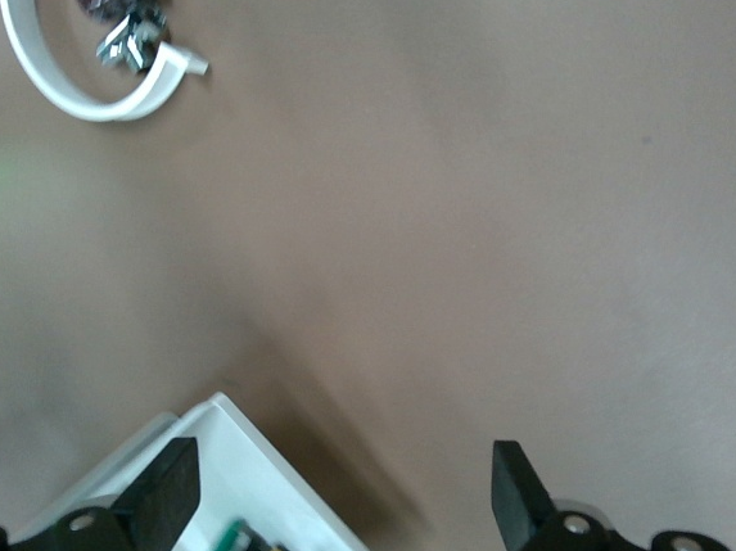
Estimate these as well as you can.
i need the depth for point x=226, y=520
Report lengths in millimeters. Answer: 388 millimeters.
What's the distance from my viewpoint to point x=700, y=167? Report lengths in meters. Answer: 0.284 meters.
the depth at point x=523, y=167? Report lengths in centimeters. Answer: 31.7 centimeters.
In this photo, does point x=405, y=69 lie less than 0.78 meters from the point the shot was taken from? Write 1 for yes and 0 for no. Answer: 1
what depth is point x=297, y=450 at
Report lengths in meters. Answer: 0.457 meters.
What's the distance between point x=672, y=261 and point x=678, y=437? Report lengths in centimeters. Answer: 12.6 centimeters.
